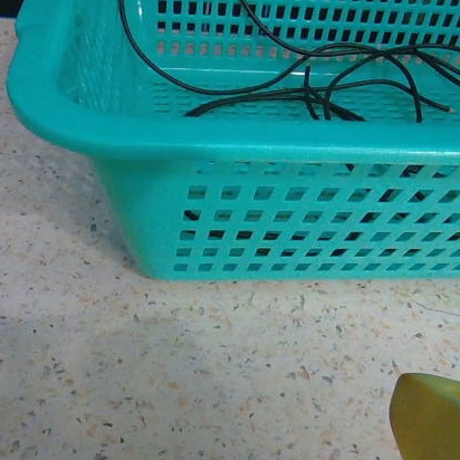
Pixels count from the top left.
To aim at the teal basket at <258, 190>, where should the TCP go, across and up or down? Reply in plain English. Translate 2.7 cm to the right and 2.2 cm up.
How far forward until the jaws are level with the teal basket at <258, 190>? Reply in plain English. 6.5 cm from the fingertips.
